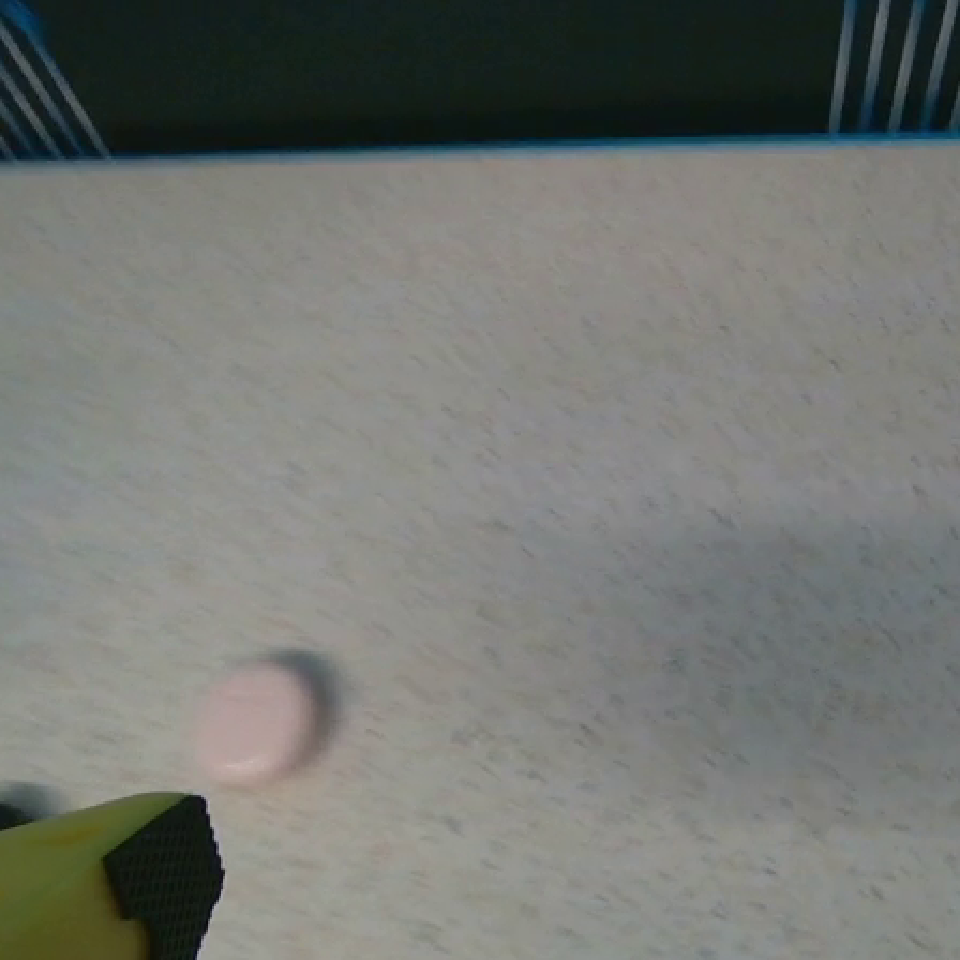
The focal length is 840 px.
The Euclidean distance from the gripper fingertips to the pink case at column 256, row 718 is 10.1 inches.
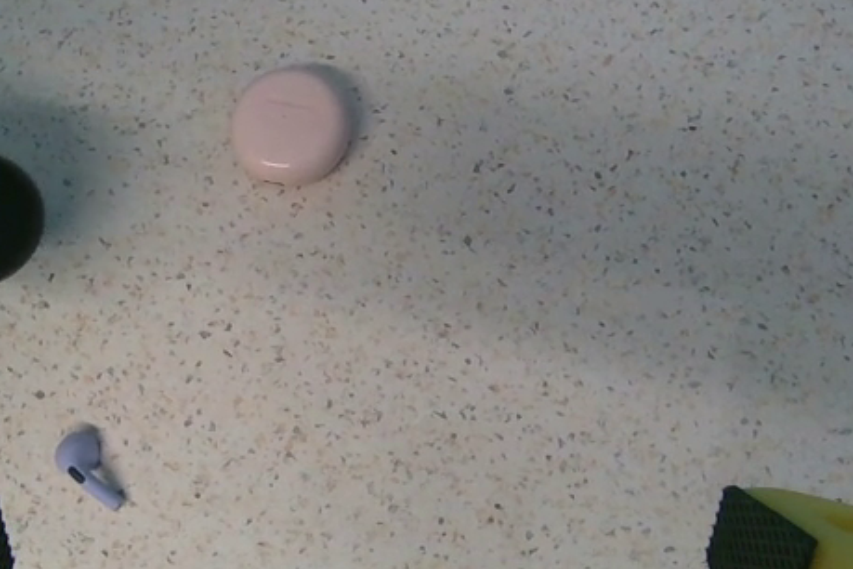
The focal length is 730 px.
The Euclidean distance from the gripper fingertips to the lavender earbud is 8.2 inches.
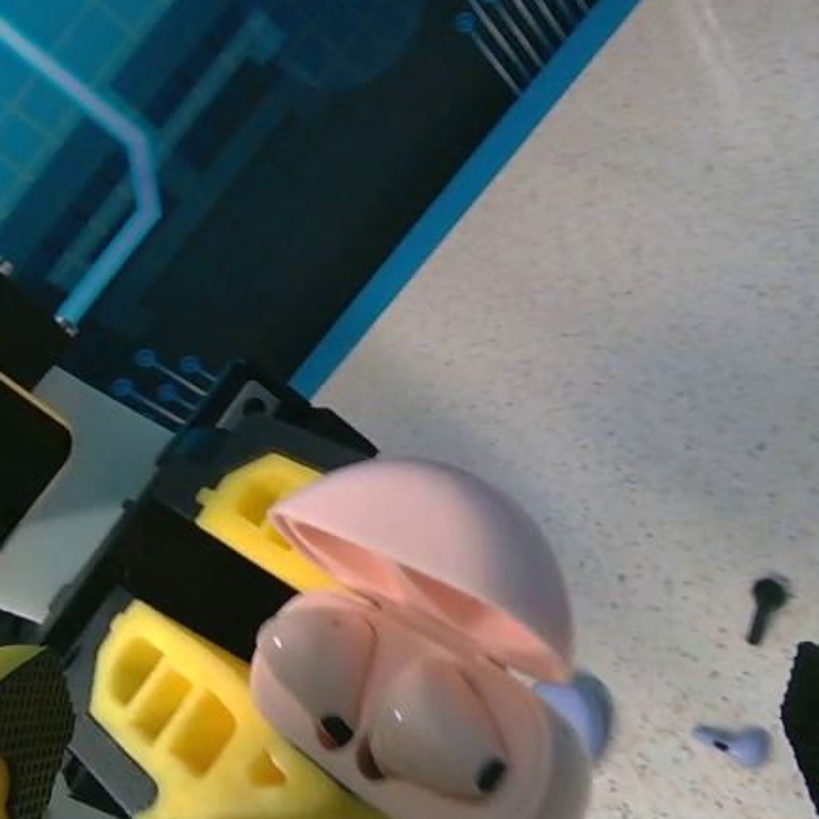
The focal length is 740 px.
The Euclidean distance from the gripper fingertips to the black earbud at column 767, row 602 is 12.5 inches.
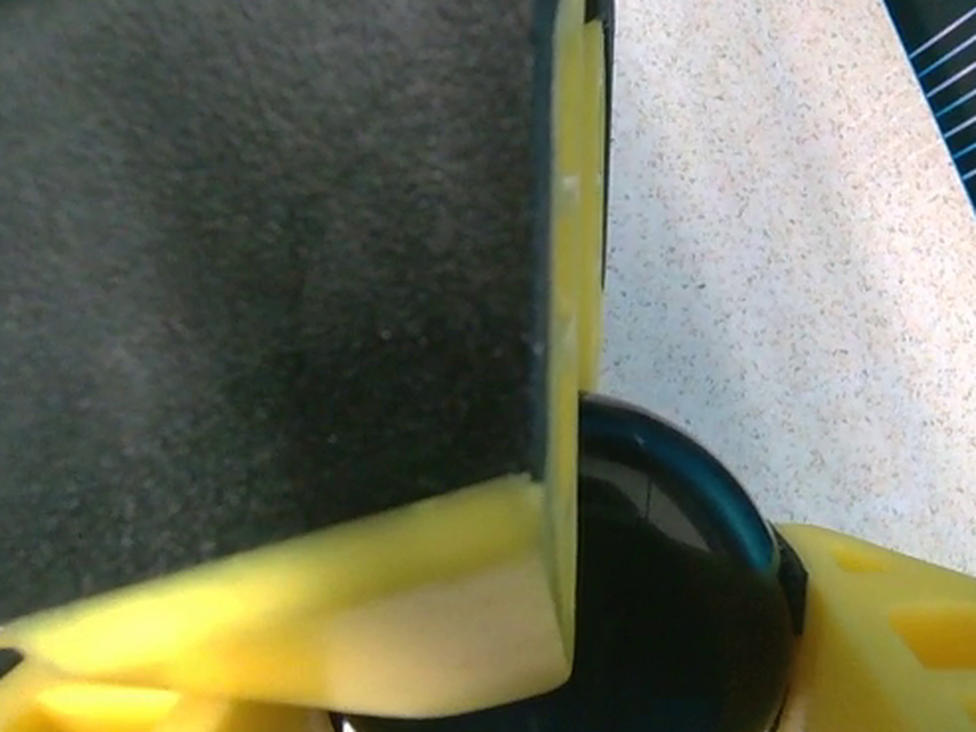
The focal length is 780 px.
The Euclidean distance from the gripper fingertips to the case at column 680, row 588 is 1.1 inches.
